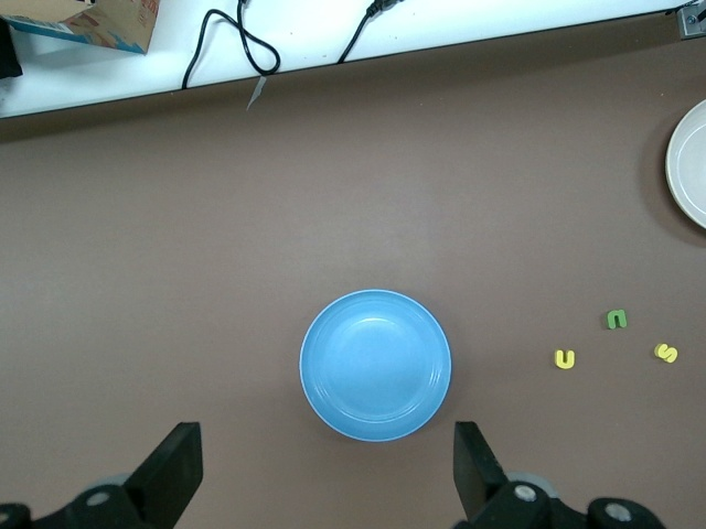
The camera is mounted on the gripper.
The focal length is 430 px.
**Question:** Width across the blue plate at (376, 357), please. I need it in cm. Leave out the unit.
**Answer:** 19.7

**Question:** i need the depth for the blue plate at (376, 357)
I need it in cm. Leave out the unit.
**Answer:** 57.6

